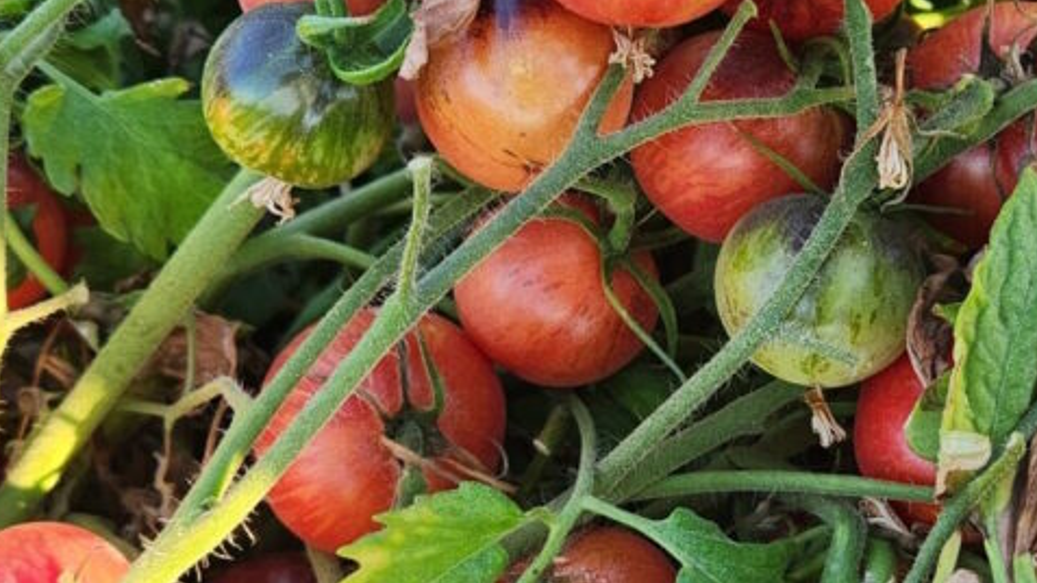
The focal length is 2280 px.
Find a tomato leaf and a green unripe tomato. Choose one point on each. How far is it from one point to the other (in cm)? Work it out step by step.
Tomato leaf: at (1009, 325), depth ≈ 33.8 cm
Green unripe tomato: at (831, 301), depth ≈ 36.6 cm
Gap in the image plane ≈ 2.4 cm
Depth gap = 36.6 - 33.8 = 2.8 cm
Distance = √(gap in the image plane² + depth gap²) = √(2.4² + 2.8²) = 3.7 cm
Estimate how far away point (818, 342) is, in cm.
36.7
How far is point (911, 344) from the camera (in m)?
0.371
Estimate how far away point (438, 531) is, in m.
0.364
